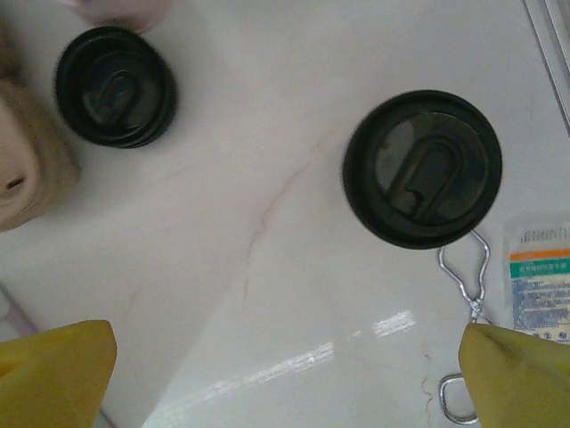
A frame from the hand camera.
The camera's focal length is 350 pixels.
Query: teleop here, will the black lid located at (422,168) fit between the pads at 4 centimetres open?
A) Yes
B) No
Result: B
